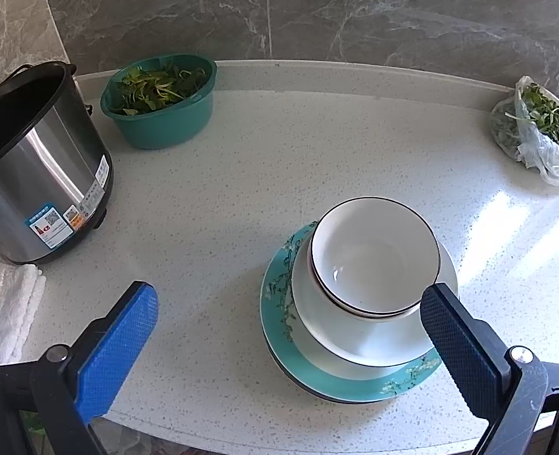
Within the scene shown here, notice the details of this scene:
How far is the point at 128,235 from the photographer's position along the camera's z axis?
0.372 metres

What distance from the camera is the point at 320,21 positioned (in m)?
0.457

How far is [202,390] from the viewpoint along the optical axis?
275 mm

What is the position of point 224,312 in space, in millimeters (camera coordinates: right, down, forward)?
(-56, 86, 319)

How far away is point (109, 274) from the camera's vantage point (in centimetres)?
34.2

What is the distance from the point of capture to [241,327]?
1.020 ft

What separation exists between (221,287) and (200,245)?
6.0 cm

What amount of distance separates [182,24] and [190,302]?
451 millimetres

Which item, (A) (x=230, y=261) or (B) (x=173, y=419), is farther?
(A) (x=230, y=261)

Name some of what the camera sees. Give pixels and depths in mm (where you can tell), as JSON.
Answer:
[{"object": "white dish", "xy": [361, 342]}, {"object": "teal plate", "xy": [299, 373]}, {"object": "steel pot", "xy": [24, 168]}, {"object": "counter", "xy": [205, 194], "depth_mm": 407}]

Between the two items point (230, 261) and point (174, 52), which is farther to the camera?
point (174, 52)

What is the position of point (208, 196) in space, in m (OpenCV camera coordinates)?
(-0.091, -0.039, 0.405)

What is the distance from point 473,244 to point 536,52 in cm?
47.9

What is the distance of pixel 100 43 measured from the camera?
18.73 inches

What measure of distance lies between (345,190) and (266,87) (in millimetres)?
267

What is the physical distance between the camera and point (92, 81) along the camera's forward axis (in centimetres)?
53.2

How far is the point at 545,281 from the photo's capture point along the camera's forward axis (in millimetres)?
312

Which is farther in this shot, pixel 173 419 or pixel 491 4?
pixel 491 4
